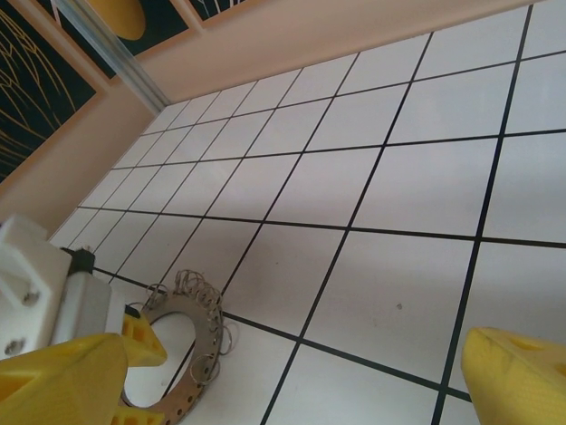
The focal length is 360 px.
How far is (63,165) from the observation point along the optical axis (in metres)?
0.741

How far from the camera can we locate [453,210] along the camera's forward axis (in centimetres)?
26.0

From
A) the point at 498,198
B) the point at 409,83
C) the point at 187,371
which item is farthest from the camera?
the point at 409,83

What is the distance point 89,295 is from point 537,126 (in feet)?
1.041

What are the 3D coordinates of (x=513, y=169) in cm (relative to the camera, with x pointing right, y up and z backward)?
(16.7, 3.2, -25.7)

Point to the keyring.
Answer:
(193,362)

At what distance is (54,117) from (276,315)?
70.1 cm

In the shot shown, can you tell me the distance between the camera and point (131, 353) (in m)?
0.230

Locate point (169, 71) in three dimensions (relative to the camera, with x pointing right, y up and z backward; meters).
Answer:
(-0.251, 0.313, -0.795)

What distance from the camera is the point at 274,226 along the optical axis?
0.353m

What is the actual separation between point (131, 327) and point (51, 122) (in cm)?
66.9

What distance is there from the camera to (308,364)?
0.241 metres

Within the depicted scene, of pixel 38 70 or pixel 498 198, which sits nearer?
pixel 498 198

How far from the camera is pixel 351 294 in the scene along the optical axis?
0.259m

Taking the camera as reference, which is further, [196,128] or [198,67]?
[198,67]

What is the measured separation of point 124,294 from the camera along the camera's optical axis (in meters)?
0.412

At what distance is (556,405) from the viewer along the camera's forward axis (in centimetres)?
6.1

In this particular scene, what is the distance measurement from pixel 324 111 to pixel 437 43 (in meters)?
0.150
